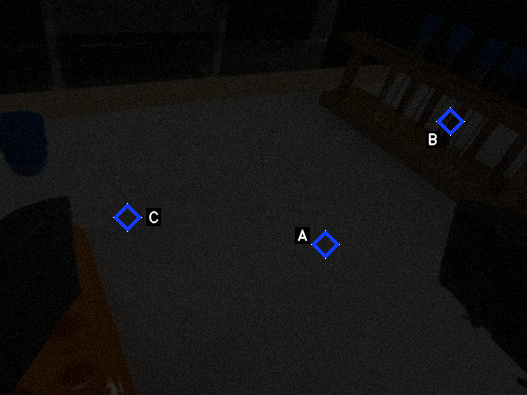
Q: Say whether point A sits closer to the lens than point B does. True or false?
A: true
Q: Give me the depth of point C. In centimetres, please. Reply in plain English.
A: Point C sits 25.8 centimeters from the camera.
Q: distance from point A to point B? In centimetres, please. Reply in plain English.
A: A string stretched from point A to point B would measure 22.1 centimeters.
